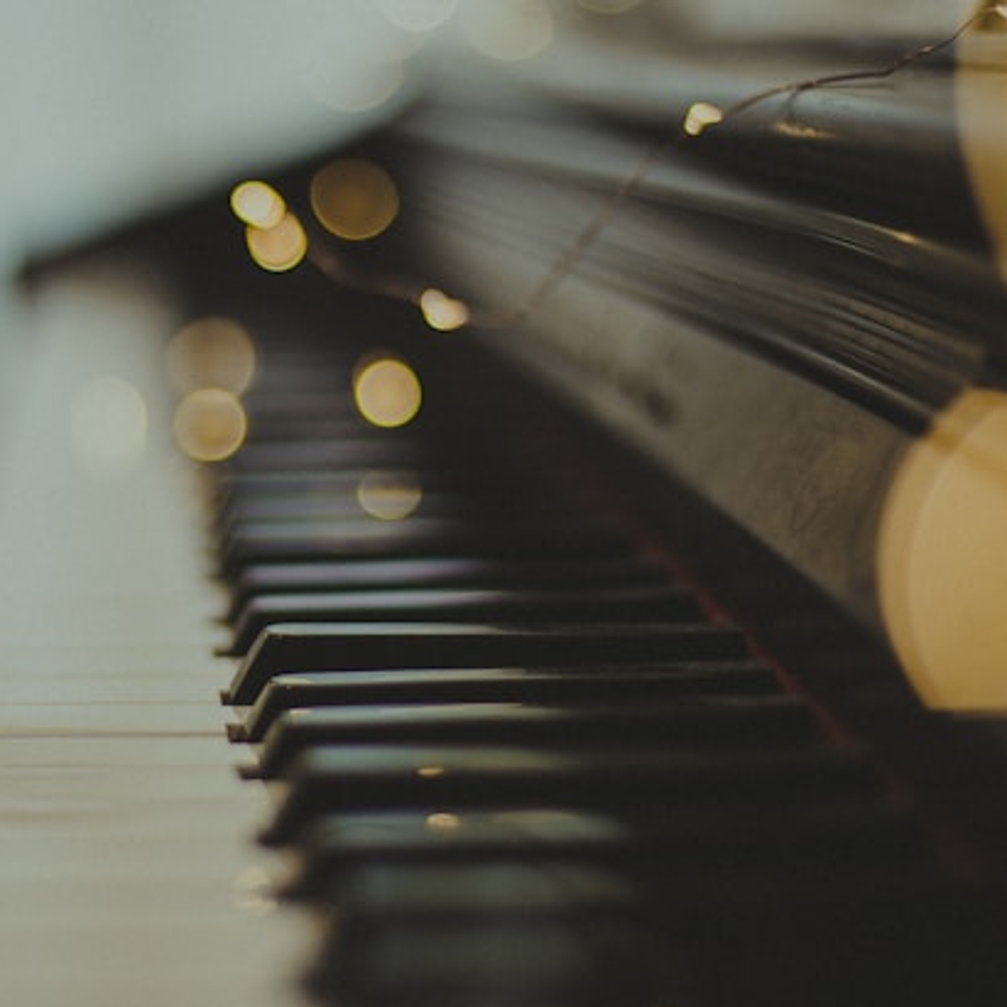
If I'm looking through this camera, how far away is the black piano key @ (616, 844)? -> Roughly 377 mm
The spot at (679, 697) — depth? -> Roughly 418 mm
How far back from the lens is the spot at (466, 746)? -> Roughly 405 mm
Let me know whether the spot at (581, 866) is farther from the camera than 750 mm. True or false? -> False
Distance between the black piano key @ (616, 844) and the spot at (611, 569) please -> Roughly 109 mm
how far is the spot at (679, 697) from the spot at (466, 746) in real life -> Roughly 39 mm
